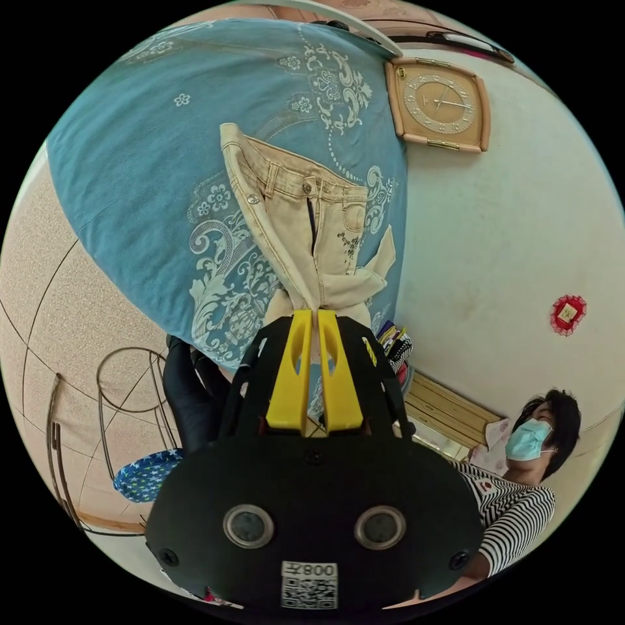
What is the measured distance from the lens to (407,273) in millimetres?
1290

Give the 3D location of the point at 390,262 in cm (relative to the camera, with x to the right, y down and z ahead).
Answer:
(45.7, -32.2, 100.5)

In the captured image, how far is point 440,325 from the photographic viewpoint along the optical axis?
139.9 centimetres

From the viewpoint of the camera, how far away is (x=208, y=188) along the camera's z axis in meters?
0.243

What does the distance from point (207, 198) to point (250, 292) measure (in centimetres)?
23.4

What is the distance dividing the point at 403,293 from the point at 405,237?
1.797ft

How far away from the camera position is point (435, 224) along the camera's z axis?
85.8 cm

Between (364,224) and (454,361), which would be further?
(454,361)

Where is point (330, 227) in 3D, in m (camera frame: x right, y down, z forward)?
(0.049, -0.269, 0.512)

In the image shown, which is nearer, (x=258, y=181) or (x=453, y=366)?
(x=258, y=181)

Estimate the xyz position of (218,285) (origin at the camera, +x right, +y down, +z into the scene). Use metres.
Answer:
(-0.202, -0.066, 0.351)

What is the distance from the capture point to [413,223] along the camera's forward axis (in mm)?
963

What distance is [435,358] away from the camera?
5.736ft

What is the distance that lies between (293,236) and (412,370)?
2.009 metres

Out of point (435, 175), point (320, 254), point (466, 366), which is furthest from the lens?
point (466, 366)

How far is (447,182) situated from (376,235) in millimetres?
521

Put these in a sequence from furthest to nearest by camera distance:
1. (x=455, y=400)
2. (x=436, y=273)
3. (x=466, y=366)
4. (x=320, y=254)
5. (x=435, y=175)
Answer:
(x=455, y=400) > (x=466, y=366) > (x=436, y=273) > (x=435, y=175) > (x=320, y=254)

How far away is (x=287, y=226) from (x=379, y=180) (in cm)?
52.6

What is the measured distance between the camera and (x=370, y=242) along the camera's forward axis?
29.70 inches

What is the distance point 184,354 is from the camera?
73.0 centimetres

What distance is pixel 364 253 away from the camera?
76.4cm

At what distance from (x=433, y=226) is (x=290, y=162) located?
0.973 m
